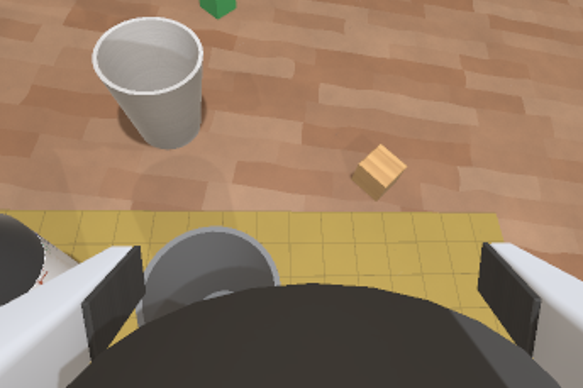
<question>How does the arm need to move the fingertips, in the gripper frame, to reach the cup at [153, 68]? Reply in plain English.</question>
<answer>In the end effector's own frame, reaching the cup at [153, 68] takes a move of 13.3 cm to the left, 4.6 cm up and 24.8 cm forward.</answer>
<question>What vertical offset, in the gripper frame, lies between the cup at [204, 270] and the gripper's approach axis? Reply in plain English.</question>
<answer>Looking through the wrist camera, the vertical separation between the gripper's forward line and the cup at [204, 270] is 7.5 cm down.</answer>
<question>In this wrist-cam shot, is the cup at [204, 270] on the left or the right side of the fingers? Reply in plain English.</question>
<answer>The cup at [204, 270] is positioned to the gripper's left.</answer>
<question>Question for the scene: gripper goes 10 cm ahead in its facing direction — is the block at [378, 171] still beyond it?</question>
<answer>Yes.</answer>
